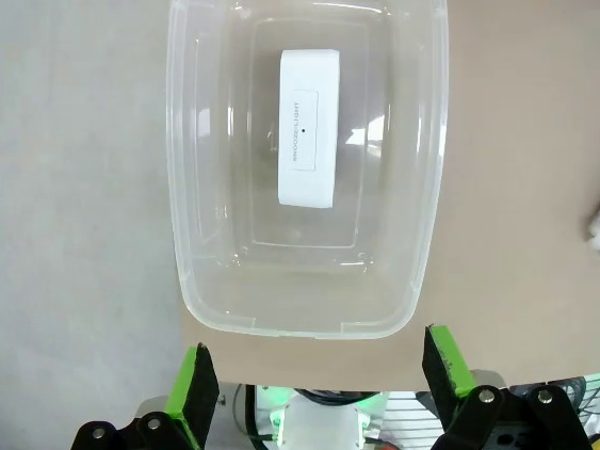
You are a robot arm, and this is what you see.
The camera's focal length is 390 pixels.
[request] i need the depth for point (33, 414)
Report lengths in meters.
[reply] I'd say 1.746 m.
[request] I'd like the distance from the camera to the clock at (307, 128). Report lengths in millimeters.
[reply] Estimated at 309 mm.
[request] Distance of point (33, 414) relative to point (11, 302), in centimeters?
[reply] ~85.8 cm
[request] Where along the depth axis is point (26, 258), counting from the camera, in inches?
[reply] Maybe 52.2 in.
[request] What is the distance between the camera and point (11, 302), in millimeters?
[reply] I'd estimate 1473 mm.
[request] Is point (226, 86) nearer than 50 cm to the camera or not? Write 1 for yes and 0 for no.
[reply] 1
